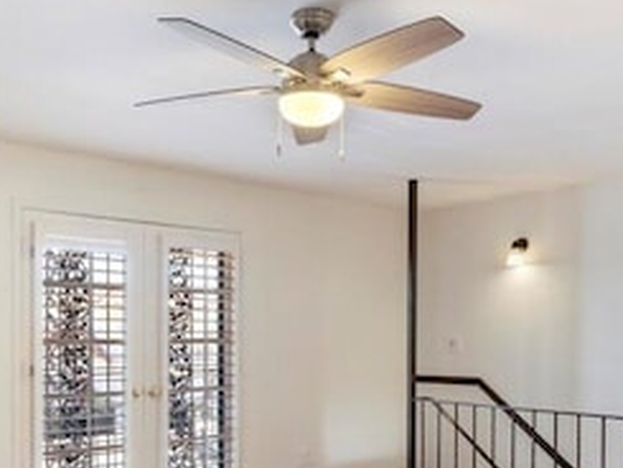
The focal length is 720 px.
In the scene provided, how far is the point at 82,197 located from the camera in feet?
16.6

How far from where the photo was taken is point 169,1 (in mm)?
2802

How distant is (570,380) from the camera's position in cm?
579

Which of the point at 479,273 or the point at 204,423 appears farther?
the point at 479,273

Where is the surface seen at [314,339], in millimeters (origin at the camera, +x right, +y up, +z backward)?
(26, -942, -6192)

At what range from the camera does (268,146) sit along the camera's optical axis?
481 centimetres

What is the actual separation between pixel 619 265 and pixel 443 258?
184cm

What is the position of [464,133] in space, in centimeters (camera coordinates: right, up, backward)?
(93, 58, -449)

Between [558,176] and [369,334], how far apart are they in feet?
7.13

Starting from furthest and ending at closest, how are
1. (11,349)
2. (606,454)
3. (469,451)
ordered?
(469,451) → (606,454) → (11,349)

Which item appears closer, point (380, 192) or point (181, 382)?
point (181, 382)

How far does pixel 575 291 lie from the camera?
586 cm

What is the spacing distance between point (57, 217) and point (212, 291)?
1.26 metres

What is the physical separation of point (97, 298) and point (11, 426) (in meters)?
1.01

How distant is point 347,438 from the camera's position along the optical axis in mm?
6302

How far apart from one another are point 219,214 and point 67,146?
128 cm

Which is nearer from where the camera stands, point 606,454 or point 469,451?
point 606,454

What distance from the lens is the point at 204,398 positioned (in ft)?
17.8

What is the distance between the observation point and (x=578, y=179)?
576cm

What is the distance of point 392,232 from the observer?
7.01m

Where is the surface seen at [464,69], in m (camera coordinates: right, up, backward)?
(0.71, 0.73, -3.46)

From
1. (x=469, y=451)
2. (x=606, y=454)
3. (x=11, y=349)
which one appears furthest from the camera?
(x=469, y=451)

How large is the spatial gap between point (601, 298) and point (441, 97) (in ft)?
11.4
